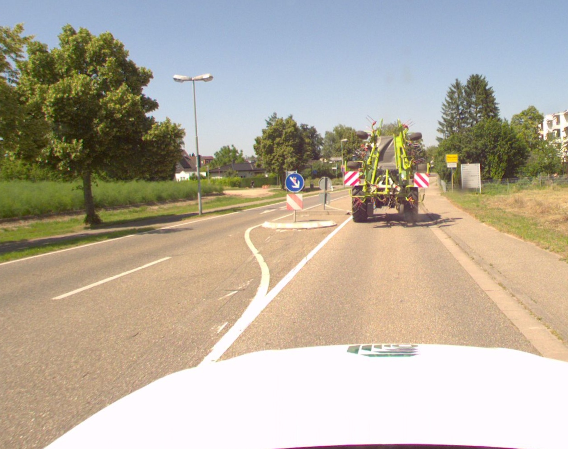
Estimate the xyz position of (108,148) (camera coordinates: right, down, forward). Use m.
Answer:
(-7.28, -3.31, 20.71)

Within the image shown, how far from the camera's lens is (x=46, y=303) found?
21.6 ft

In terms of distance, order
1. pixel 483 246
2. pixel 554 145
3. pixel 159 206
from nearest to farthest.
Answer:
pixel 483 246 → pixel 159 206 → pixel 554 145

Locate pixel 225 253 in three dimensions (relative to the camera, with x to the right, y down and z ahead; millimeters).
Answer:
(-1126, 577, 9919)

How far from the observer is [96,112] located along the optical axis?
66.8ft

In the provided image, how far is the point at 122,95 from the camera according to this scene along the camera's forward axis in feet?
65.7

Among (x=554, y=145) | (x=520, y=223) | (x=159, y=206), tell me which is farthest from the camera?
(x=554, y=145)

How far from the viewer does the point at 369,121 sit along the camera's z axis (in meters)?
12.8

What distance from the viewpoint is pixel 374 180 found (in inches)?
583

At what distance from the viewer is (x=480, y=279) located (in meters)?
6.31

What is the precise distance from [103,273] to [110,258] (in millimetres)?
1669

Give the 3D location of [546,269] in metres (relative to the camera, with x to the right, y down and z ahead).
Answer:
(4.06, 0.73, 6.19)

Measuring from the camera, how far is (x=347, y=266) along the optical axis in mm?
7802

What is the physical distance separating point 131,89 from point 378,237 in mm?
15655

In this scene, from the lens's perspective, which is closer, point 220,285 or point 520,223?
point 220,285

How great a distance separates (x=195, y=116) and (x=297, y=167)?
122ft

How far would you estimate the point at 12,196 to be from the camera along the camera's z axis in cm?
2792

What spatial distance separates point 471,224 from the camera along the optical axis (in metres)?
12.6

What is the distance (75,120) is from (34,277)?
12626mm

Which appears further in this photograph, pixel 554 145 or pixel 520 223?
pixel 554 145

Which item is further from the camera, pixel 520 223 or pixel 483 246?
pixel 520 223

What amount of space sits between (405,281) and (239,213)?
1550 cm

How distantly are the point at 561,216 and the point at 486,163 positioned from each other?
2442 centimetres
